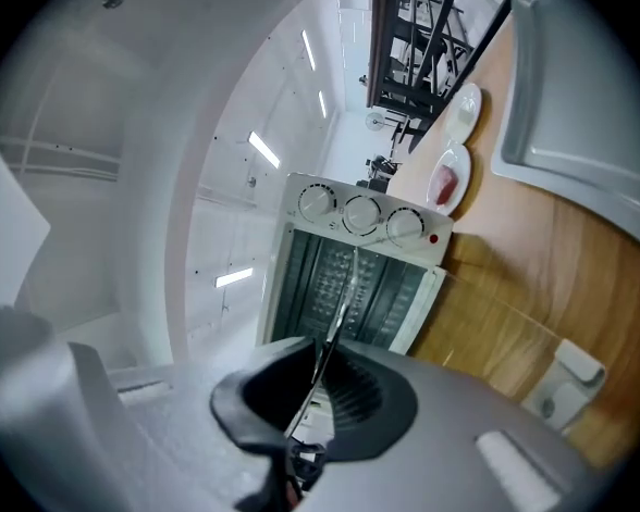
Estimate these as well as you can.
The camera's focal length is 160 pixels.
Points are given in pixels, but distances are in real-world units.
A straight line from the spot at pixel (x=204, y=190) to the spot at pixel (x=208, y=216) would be 498 mm long.
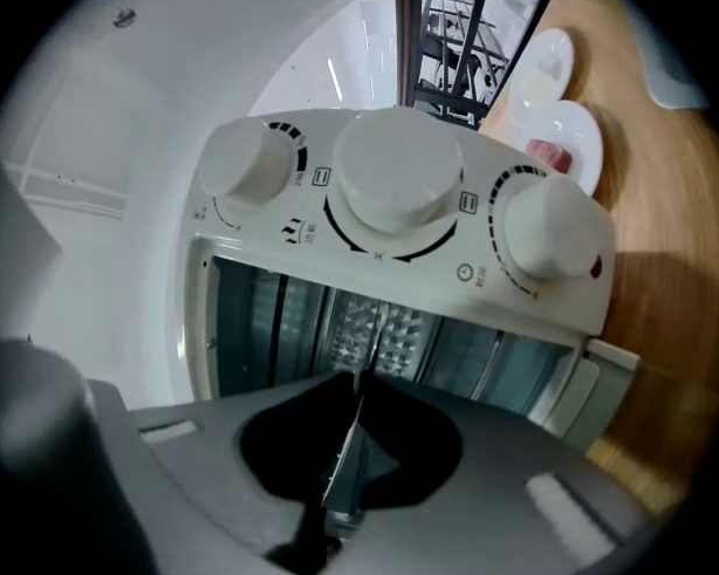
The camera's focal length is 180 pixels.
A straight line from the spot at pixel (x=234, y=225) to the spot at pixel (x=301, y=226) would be 37 mm long.
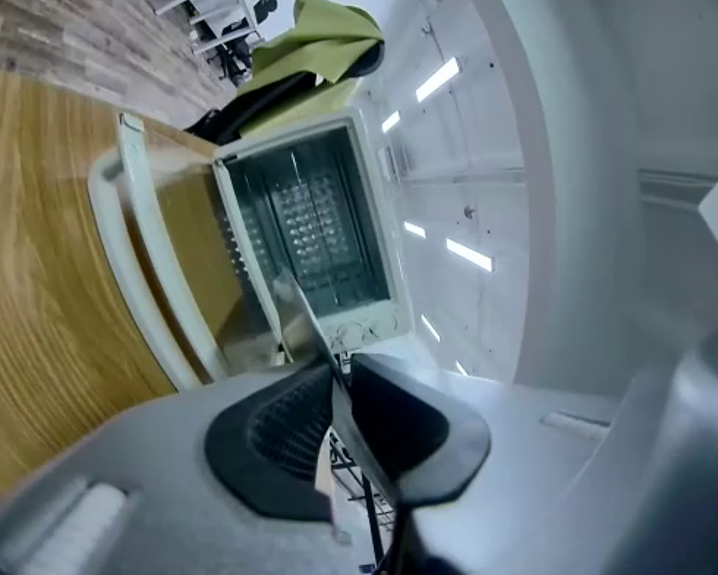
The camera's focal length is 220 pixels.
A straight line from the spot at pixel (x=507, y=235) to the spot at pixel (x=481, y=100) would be 2016 mm long.
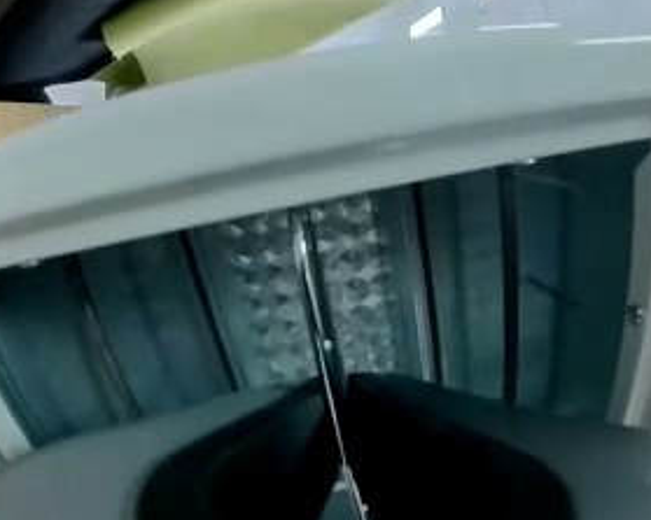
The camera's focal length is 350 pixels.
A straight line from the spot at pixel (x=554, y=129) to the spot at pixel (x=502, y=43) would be 27 mm long.
